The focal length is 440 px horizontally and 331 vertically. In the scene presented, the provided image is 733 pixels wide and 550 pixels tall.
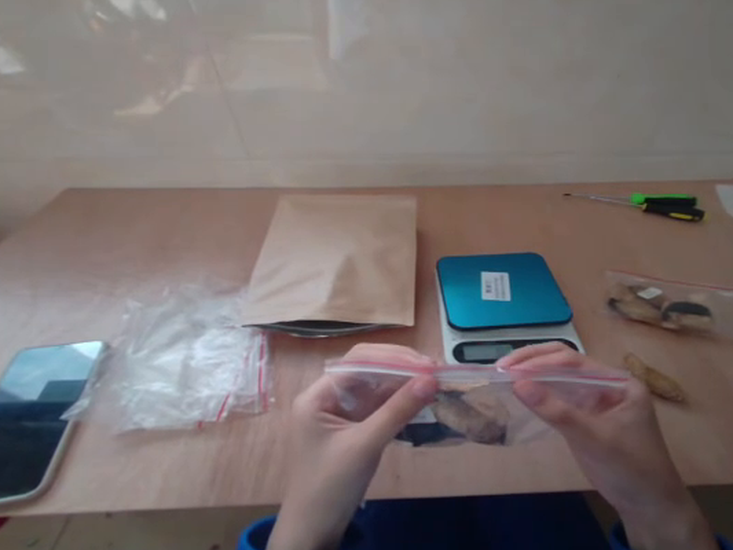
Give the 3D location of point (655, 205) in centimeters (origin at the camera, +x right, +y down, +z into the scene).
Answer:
(42.5, -13.4, 58.5)

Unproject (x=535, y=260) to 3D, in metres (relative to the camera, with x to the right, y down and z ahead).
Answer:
(0.197, -0.021, 0.492)

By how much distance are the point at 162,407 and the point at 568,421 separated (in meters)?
0.336

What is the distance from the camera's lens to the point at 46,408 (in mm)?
441

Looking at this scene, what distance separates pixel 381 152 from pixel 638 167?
0.393 metres

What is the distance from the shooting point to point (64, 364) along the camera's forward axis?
470 millimetres

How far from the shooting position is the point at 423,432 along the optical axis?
261 mm

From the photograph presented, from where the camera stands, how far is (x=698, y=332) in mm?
431

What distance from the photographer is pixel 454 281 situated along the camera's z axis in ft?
1.585

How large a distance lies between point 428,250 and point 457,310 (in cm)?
13.9

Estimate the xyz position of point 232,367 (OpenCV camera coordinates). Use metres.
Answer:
(-0.120, 0.110, 0.444)

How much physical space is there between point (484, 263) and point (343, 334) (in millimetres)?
187

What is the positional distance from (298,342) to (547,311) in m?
0.252

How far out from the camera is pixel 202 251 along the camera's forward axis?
61.3 centimetres

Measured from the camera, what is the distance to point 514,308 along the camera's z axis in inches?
17.54

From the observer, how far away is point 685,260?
51.4cm

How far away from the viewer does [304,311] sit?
1.488ft

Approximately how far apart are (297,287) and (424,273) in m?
0.148
